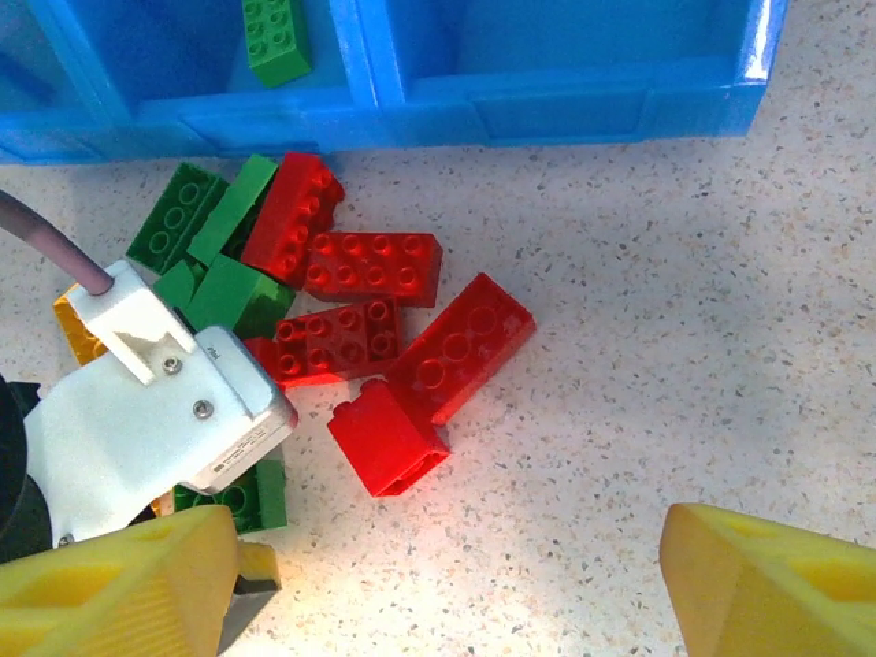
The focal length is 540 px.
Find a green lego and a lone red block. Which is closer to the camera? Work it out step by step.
Green lego: pixel (278, 39), depth ≈ 30.9 cm
Lone red block: pixel (388, 435), depth ≈ 22.1 cm
Compare the depths: 22.1 < 30.9
Answer: lone red block
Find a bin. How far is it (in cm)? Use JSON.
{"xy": [548, 110], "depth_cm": 22.5}
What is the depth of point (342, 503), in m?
0.252
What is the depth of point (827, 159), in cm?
23.2
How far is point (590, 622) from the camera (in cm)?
21.1
